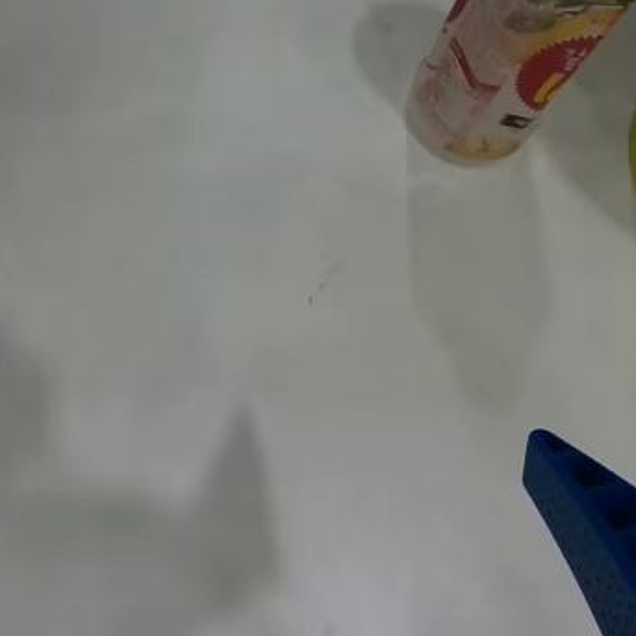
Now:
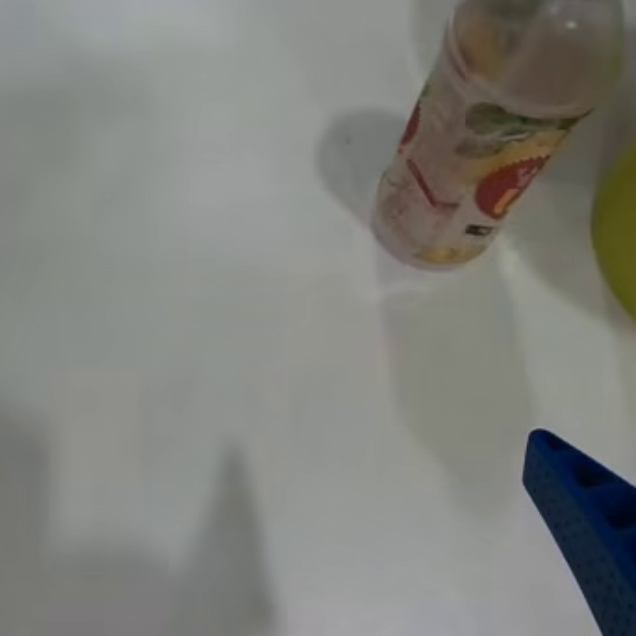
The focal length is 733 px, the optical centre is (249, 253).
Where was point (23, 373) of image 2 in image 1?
[42, 224]
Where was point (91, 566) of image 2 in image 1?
[97, 413]
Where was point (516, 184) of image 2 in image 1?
[563, 67]
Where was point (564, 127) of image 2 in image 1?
[624, 1]
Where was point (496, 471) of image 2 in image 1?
[505, 366]
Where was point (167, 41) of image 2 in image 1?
out of view
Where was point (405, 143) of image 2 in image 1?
[450, 21]
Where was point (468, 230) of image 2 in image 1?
[504, 120]
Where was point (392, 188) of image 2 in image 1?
[431, 72]
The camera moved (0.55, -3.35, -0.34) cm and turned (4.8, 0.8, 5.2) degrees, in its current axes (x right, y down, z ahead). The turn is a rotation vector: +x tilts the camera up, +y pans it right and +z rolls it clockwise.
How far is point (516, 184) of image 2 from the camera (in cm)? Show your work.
Same point in image 1: (563, 67)
Lens distortion: small
Without the rotation = (563, 67) rotated by (-4.8, -0.8, -5.2) degrees = (530, 106)
Disparity in y = 106 − 184 = -78 px
Pixels from centre = 106 − 253 = -147 px
Depth = (focal length × move down − pixels from centre × move ahead) ÷ disparity = (733 × (-3.35) − (-147) × (-0.34)) ÷ (-78) = (-2455.55 − 49.98) ÷ (-78) = -2505.53 ÷ (-78) = 32.1 cm
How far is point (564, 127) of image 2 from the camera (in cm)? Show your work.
Same point in image 1: (624, 1)
Lens distortion: small
Without the rotation = (624, 1) rotated by (-4.8, -0.8, -5.2) degrees = (581, 38)
Disparity in y = 38 − 127 = -89 px
Pixels from centre = 38 − 253 = -215 px
Depth = (focal length × move down − pixels from centre × move ahead) ÷ disparity = (733 × (-3.35) − (-215) × (-0.34)) ÷ (-89) = (-2455.55 − 73.1) ÷ (-89) = -2528.65 ÷ (-89) = 28.4 cm
